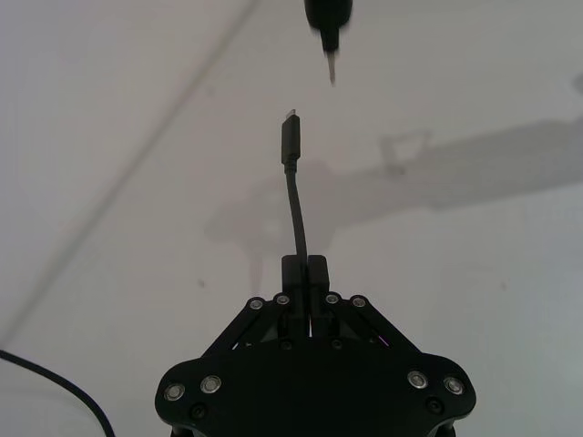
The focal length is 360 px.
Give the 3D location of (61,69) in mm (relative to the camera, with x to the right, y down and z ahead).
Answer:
(-245, -161, 379)

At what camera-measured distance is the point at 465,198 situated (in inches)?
10.88

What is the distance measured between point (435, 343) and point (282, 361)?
0.144 metres

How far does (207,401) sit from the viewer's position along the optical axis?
0.313 ft

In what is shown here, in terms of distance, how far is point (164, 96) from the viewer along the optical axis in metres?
0.488

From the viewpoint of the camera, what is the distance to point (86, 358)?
28.3 centimetres

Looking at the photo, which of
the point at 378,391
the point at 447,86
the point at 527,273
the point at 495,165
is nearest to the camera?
the point at 378,391

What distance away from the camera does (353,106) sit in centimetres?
38.1

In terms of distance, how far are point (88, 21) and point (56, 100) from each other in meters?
0.106

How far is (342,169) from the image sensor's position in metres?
0.326

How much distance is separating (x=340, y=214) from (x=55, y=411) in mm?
266

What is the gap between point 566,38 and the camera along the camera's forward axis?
1.165 ft

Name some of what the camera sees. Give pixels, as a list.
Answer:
- cable (293, 201)
- plug (290, 147)

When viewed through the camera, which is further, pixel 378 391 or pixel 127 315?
pixel 127 315

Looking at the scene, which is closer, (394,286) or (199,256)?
(394,286)

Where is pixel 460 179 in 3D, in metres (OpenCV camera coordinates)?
(0.138, -0.033, 0.289)

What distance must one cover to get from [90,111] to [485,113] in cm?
42.1

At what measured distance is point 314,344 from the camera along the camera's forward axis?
11.3cm
